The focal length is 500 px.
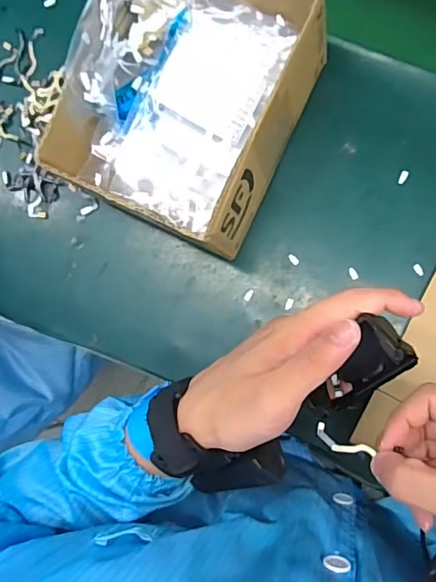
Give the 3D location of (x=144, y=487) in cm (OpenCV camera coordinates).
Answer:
(-5.0, 13.7, 34.2)

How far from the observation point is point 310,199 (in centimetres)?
45.9

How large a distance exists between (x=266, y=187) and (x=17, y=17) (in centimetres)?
28.5

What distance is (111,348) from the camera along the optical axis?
48.7 cm

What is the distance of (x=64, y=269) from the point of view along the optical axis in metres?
0.502

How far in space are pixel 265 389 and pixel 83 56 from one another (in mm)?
283

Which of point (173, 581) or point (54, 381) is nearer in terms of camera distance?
point (173, 581)

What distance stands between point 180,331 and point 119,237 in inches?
4.12

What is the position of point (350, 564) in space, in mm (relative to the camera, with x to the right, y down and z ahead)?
(93, 195, 325)

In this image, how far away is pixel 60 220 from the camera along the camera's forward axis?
509 mm

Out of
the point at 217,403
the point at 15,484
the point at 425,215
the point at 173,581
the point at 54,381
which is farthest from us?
the point at 54,381

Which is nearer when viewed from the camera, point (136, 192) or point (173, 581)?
point (173, 581)

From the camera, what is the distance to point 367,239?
445 mm

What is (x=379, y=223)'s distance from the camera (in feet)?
1.459

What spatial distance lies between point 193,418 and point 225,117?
232 millimetres

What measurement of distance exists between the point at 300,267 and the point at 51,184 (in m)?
0.247

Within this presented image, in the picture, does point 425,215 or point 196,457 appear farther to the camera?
point 425,215

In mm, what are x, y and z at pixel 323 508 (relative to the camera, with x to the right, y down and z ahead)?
(90, 186, 398)

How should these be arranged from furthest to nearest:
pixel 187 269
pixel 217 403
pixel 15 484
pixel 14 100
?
1. pixel 14 100
2. pixel 187 269
3. pixel 15 484
4. pixel 217 403

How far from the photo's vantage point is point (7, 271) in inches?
20.34

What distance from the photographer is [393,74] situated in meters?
0.452

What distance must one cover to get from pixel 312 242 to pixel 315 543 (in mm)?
256

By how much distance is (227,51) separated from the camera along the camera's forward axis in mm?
405
